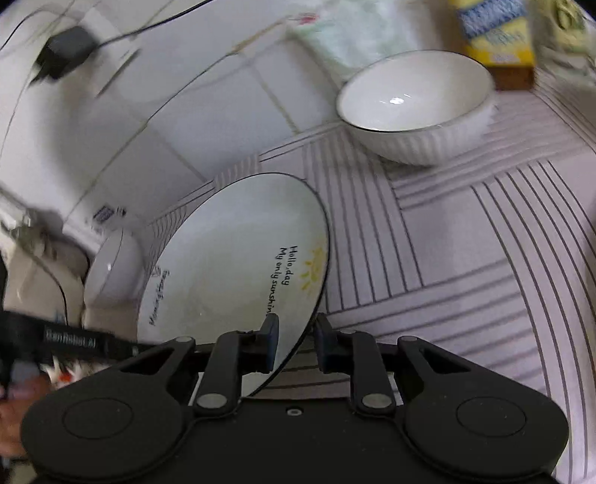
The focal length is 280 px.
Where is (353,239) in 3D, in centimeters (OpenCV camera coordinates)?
(3.8, -0.2, 18.8)

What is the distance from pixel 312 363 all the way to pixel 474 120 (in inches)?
7.11

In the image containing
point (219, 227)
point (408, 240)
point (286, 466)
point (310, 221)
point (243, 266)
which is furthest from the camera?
point (219, 227)

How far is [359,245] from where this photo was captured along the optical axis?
182mm

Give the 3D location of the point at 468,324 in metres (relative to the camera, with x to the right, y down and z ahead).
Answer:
(0.087, 0.041, 0.118)

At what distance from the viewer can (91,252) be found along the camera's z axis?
49.2 centimetres

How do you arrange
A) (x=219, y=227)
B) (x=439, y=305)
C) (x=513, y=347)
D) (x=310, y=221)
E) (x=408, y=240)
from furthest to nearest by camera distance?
(x=219, y=227)
(x=310, y=221)
(x=408, y=240)
(x=439, y=305)
(x=513, y=347)

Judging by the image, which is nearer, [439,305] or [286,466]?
[286,466]

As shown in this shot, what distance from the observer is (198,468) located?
0.03 m

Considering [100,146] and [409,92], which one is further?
[100,146]

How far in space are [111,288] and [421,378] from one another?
13.06 inches

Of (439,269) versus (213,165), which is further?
(213,165)

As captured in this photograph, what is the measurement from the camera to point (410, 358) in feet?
0.24

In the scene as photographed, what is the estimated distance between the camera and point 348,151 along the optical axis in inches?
9.96

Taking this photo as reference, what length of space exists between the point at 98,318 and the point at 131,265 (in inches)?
5.70

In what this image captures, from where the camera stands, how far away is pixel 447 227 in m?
0.16

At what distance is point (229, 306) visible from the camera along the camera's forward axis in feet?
0.66

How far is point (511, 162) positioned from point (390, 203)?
10.5 cm

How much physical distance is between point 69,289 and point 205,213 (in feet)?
1.33

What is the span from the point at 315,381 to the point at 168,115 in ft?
1.10

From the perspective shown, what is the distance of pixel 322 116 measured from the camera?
31.5cm

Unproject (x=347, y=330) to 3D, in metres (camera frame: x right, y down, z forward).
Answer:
(0.029, 0.050, 0.152)

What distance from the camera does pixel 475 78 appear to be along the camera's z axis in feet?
0.47
